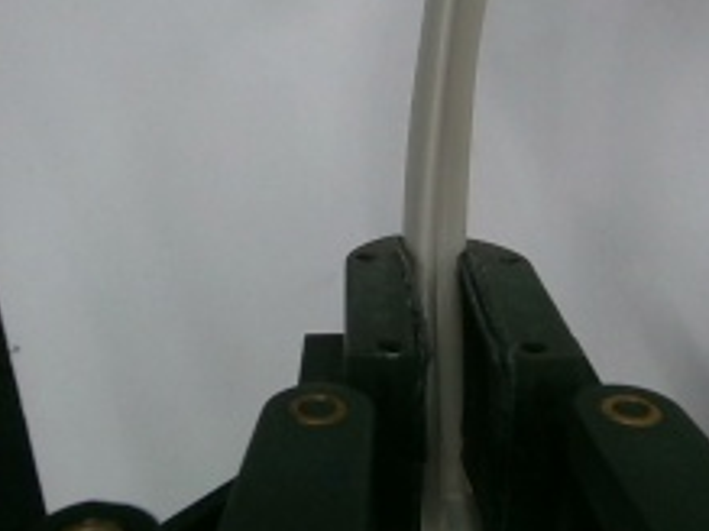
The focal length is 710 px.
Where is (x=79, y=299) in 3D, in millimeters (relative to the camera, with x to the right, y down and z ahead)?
(-60, 7, 156)

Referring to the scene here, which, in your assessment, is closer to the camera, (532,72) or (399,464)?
(399,464)

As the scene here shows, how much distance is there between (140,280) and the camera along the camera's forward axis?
155mm

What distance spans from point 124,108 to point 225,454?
8.4 cm

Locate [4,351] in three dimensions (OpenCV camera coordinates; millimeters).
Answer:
(-115, 28, 235)

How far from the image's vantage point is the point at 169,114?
16.4 centimetres

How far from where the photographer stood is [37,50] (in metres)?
0.18

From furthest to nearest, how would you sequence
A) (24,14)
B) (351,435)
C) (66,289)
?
1. (24,14)
2. (66,289)
3. (351,435)

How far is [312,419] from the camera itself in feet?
0.23

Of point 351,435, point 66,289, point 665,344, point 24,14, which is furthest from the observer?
point 24,14

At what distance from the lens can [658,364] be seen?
0.13 meters

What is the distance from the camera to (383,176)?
15.0 cm

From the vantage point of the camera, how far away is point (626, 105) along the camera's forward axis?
0.472ft

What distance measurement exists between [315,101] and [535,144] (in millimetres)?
49

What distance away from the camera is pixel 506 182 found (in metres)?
0.14

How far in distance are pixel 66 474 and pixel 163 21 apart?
4.20 inches

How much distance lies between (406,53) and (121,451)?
105 millimetres

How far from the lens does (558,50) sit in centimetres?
15.0

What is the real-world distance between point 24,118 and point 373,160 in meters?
0.09

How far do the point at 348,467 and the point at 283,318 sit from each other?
0.277ft

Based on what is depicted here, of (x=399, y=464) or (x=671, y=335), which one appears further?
(x=671, y=335)

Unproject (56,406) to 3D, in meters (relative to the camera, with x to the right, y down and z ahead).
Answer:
(-0.063, 0.030, 0.150)
